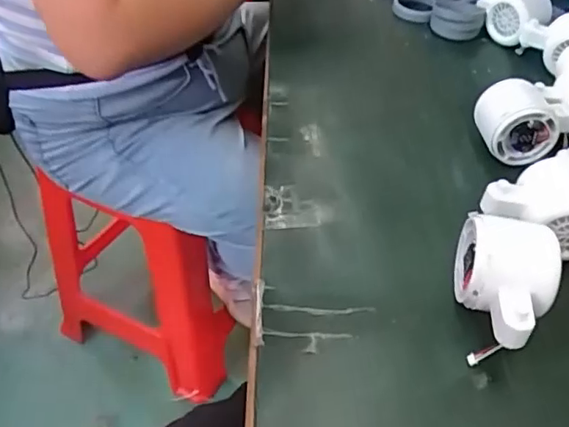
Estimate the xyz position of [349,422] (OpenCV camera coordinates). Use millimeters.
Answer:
(35, 111, 307)

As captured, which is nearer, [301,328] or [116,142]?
[301,328]

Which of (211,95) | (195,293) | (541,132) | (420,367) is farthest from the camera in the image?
(195,293)

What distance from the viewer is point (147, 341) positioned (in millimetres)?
1103

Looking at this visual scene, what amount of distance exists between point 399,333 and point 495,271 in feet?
0.229

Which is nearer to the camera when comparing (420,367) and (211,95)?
(420,367)

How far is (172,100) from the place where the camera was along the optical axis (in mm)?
735

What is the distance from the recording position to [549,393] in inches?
12.55

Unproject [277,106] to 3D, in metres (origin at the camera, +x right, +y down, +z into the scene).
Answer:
(-0.005, -0.097, 0.513)

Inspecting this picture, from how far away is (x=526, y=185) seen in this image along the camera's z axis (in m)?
0.385

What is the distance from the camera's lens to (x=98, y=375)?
3.828 ft

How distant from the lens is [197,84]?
74.2cm

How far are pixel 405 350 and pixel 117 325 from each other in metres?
0.864

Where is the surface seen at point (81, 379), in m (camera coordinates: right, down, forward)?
(-0.389, 0.320, 1.170)

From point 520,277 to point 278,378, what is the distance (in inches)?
5.94

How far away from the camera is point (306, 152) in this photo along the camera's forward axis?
47.5cm

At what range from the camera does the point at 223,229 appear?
2.363 ft

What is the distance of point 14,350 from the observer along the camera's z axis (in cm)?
120.2

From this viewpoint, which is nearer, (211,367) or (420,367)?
(420,367)

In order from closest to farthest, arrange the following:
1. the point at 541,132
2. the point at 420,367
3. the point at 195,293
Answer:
the point at 420,367, the point at 541,132, the point at 195,293

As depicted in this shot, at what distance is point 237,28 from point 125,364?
0.705 meters

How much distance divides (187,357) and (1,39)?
2.116 feet

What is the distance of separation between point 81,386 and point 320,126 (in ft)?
2.909
